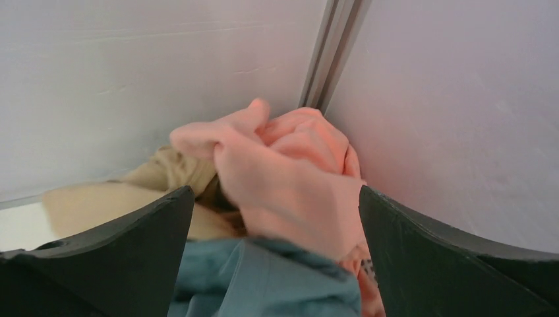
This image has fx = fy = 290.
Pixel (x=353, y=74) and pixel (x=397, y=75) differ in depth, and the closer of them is pixel (x=397, y=75).
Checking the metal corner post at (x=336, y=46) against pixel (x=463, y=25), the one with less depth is pixel (x=463, y=25).
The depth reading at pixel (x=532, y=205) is 15.9 centimetres.
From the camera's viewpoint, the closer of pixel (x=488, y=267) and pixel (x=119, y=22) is pixel (x=488, y=267).
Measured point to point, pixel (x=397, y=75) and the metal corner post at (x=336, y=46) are 9.3 centimetres apart.
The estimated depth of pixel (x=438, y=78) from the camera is 20.1 centimetres.
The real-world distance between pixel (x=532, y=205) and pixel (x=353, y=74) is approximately 19.4 centimetres.
